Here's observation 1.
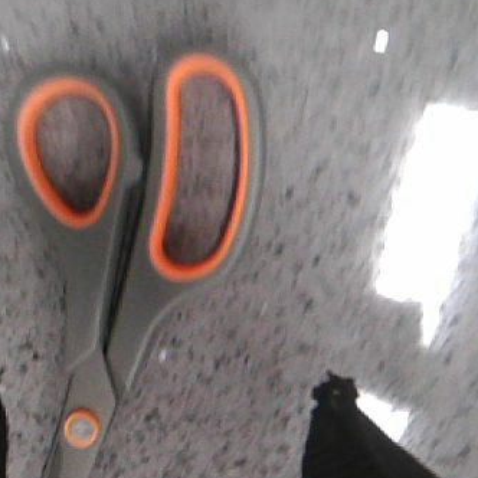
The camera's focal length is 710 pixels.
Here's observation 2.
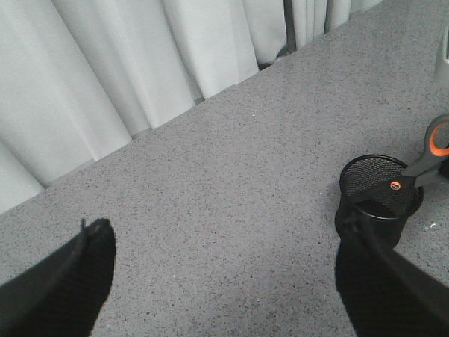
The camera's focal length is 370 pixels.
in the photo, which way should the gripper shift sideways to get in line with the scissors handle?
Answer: Right
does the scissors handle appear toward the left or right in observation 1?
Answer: Left
